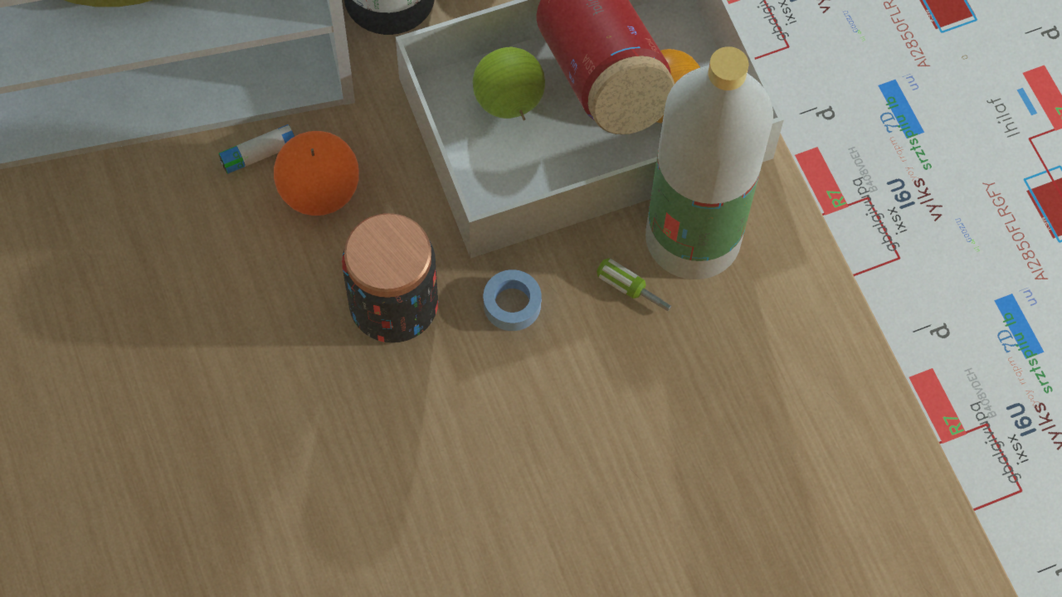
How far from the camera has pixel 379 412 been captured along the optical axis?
1.768m

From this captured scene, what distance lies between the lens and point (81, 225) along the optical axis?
183.7 centimetres

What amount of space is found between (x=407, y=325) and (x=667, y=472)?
260mm

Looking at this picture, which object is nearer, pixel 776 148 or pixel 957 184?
pixel 776 148

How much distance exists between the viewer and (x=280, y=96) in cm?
188.2

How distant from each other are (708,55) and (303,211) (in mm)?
418

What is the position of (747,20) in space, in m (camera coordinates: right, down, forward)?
(0.285, -0.367, 2.651)

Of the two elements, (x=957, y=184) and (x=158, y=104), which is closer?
(x=158, y=104)

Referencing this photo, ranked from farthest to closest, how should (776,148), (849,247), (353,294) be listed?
(849,247)
(776,148)
(353,294)

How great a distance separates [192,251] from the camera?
1.828 meters

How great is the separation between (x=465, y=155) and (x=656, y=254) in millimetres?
205

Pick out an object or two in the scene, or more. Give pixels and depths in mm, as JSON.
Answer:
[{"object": "bottle", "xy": [708, 167], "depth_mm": 1624}]

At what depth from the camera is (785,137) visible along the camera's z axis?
8.471 ft

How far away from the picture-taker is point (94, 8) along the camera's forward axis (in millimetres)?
1766

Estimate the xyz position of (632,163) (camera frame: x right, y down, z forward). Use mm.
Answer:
(94, -125, 1867)

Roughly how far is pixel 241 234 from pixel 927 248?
3.361 feet

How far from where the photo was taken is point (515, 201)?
1.850 meters

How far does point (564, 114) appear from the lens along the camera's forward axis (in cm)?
188.8
